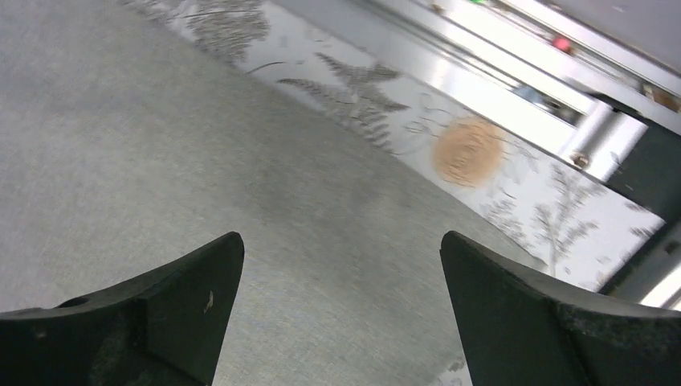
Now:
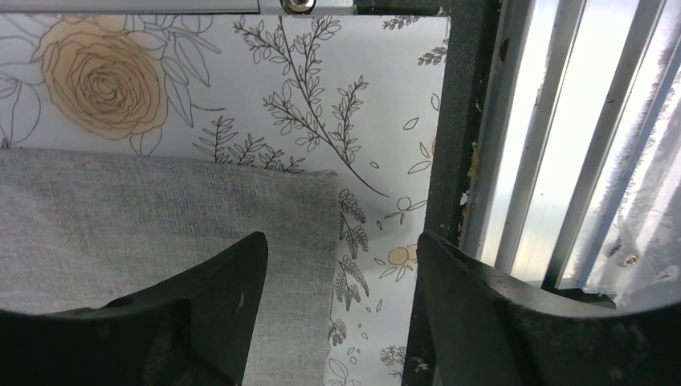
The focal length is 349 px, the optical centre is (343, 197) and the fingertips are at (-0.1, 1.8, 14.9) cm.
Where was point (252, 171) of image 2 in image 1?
[504, 237]
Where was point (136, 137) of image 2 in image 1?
[456, 185]
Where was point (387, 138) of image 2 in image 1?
[585, 260]
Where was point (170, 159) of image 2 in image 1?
[465, 206]
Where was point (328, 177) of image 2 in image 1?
[540, 263]
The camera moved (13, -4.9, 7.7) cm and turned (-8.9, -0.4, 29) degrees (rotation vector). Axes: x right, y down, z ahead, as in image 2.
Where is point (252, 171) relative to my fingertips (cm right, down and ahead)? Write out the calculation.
Match in image 1: (504, 237)
Lens distortion: small
Without the rotation = (504, 237) rotated by (8.9, 0.4, -29) degrees = (495, 100)
Disparity in x = 495 - 252 = 243 px
Pixels from centre = 495 - 343 = 152 px
Depth = (focal length * move right - pixels from centre * move ahead) / disparity = (349 * 13 - 152 * 7.7) / 243 = (4537 - 1170.4) / 243 = 3366.6 / 243 = 13.9 cm
Right of the camera = (x - centre x) * depth / focal length = (252 - 343) * 13.9 / 349 = -3.6 cm
Down from the camera = (y - centre y) * depth / focal length = (171 - 197) * 13.9 / 349 = -1.0 cm
From the fingertips = (right, down, depth) - fingertips = (-3.6, -1.0, 13.9) - (-0.1, 1.8, 14.9) = (-3.5, -2.8, -1.0) cm
If I closed now, would that point be between the fingertips? no
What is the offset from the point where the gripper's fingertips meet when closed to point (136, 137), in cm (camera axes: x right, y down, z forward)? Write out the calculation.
Match in image 1: (456, 185)
Lens distortion: small
Without the rotation = (456, 185) rotated by (8.9, 0.4, -29) degrees = (428, 76)
Disparity in x = 428 - 136 = 292 px
Pixels from centre = 428 - 343 = 85 px
Depth = (focal length * move right - pixels from centre * move ahead) / disparity = (349 * 13 - 85 * 7.7) / 292 = (4537 - 654.5) / 292 = 3882.5 / 292 = 13.3 cm
Right of the camera = (x - centre x) * depth / focal length = (136 - 343) * 13.3 / 349 = -7.9 cm
Down from the camera = (y - centre y) * depth / focal length = (137 - 197) * 13.3 / 349 = -2.3 cm
From the fingertips = (right, down, depth) - fingertips = (-7.9, -2.3, 13.3) - (-0.1, 1.8, 14.9) = (-7.8, -4.1, -1.6) cm
If I closed now, would that point be between the fingertips? no
